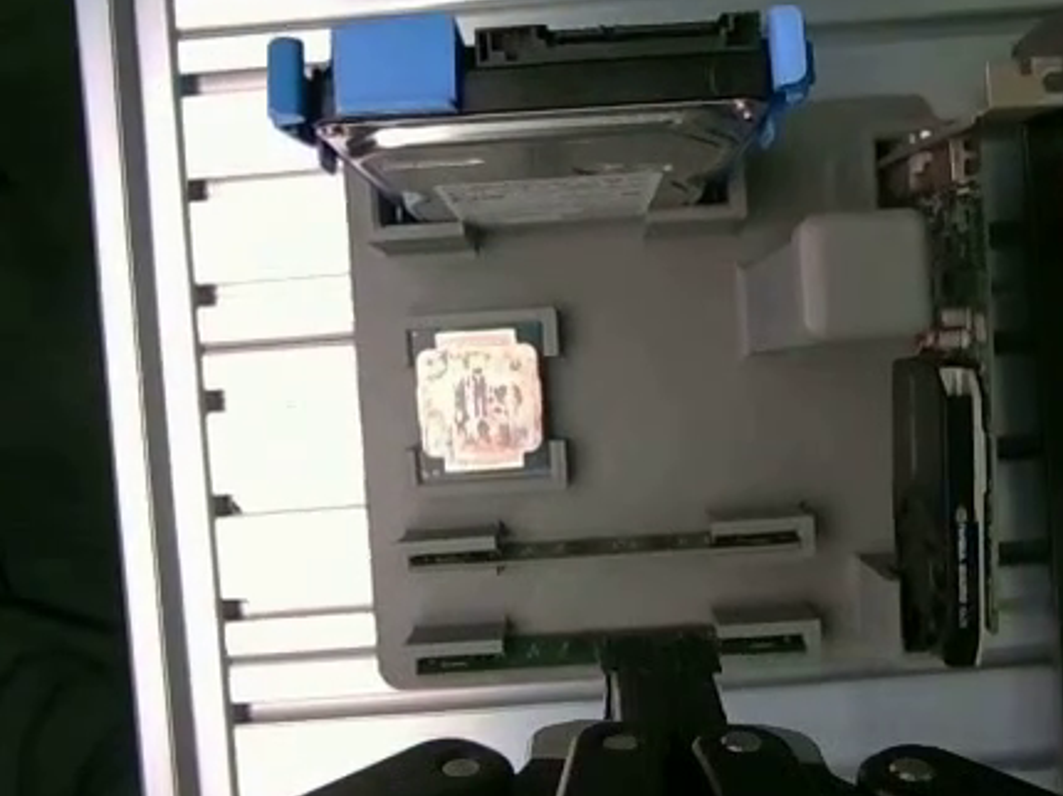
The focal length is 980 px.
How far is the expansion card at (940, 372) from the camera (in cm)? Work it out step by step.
True span ~ 15.4 cm
Endpoints: (931, 147), (953, 664)
Apparent span = sqrt((953 - 931)**2 + (664 - 147)**2) = 517 px
Distance = focal length * true span / apparent span = 980 * 15.4 / 517 = 29.2 cm
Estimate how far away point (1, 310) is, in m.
1.161
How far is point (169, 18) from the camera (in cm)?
36.2
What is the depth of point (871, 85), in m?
0.358
